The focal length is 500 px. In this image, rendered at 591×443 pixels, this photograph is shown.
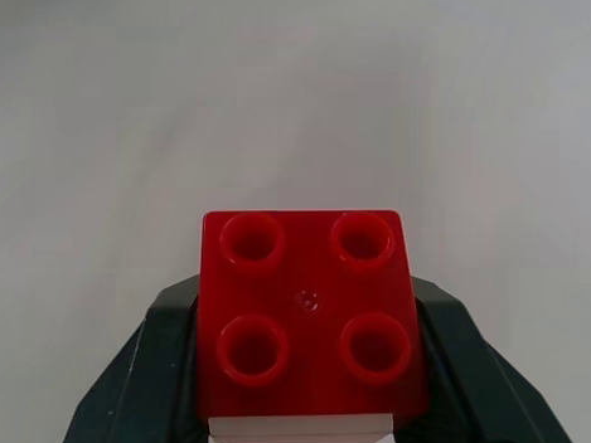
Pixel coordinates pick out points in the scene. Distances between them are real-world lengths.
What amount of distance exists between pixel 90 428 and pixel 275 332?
2.6 centimetres

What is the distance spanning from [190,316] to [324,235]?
24 mm

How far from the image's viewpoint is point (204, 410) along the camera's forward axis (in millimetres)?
66

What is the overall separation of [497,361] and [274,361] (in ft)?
0.098

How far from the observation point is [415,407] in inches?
2.64

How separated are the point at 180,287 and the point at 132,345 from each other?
0.055ft

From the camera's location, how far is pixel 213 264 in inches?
2.91

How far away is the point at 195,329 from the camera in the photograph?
0.072m

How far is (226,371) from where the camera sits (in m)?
0.065

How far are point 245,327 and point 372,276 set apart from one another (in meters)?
0.021

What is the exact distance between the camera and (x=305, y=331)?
2.76 inches

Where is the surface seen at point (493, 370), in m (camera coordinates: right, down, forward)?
(0.026, 0.020, 0.065)

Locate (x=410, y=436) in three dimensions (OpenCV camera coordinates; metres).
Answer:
(0.018, 0.033, 0.075)

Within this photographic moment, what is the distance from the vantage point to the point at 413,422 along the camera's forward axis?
0.073 m

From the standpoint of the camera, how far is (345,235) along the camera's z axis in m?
0.077

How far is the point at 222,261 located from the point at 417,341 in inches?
1.21

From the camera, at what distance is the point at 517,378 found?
6.5 centimetres

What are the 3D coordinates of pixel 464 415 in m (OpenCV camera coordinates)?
(0.021, 0.024, 0.060)
